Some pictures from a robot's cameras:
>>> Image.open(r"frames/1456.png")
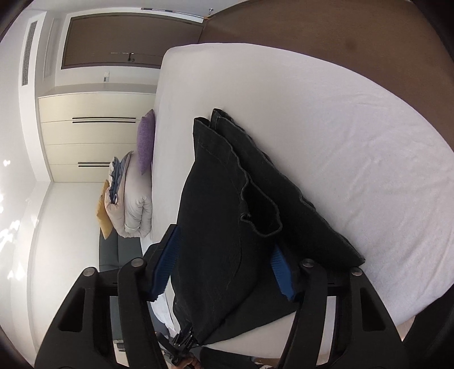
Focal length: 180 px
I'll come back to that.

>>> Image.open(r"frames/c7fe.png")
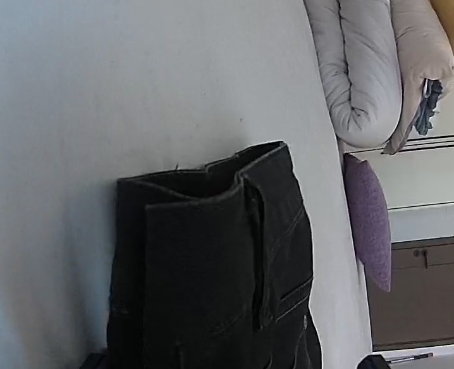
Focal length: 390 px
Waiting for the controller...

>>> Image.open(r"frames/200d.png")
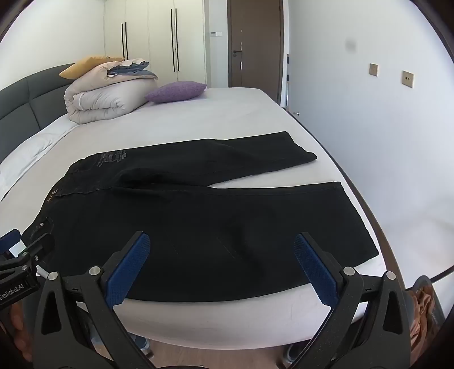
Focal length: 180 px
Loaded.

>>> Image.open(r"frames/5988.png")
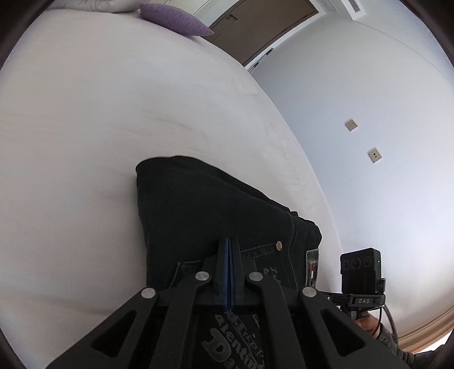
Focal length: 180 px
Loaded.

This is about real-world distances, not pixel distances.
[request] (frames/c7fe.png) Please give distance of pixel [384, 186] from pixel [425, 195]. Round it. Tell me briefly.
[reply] Estimated: 1 foot.
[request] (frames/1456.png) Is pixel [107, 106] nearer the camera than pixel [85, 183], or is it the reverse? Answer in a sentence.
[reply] Pixel [107, 106] is closest.
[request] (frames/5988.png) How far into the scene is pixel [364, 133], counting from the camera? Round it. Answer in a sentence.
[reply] It's about 3 feet away.
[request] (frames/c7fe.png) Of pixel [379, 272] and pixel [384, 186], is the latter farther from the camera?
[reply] yep
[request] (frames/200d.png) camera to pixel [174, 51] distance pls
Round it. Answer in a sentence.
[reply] It's 6 feet away.
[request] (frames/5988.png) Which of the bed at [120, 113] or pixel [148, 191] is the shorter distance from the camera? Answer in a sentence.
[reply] Pixel [148, 191] is the nearer one.
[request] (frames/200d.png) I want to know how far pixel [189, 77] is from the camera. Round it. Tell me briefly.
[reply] About 7 feet.
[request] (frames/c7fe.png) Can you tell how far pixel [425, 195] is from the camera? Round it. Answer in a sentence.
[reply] I'd say 7 feet.
